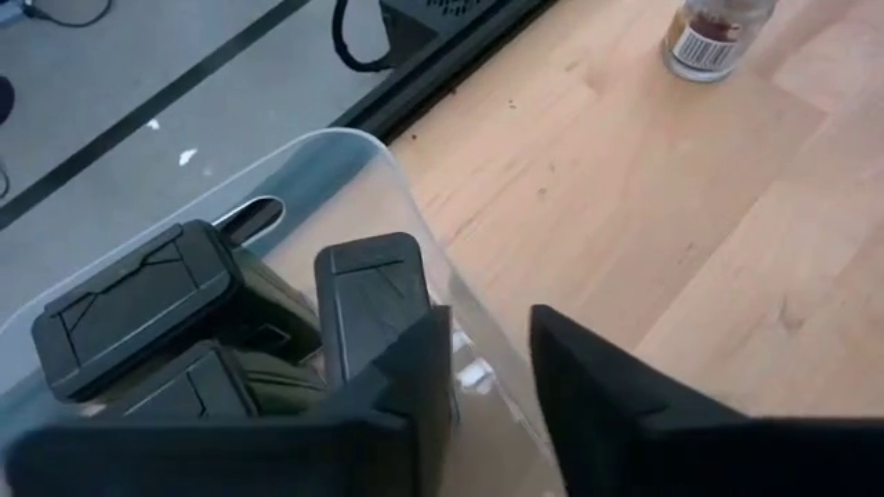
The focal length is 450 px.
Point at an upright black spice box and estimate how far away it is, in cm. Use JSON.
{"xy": [370, 297], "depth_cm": 12.3}
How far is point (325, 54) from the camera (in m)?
1.339
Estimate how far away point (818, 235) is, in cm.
20.7
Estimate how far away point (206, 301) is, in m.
0.124
